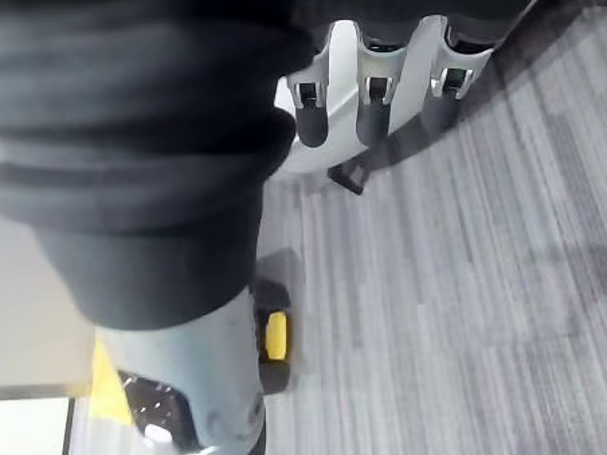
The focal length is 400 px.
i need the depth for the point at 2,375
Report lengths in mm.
about 999 millimetres
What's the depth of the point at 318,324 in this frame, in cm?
about 106 centimetres
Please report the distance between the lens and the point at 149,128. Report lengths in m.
about 0.05 metres
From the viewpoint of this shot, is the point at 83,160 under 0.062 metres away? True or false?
true
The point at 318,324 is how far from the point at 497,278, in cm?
about 50 centimetres
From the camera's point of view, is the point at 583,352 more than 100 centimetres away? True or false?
false
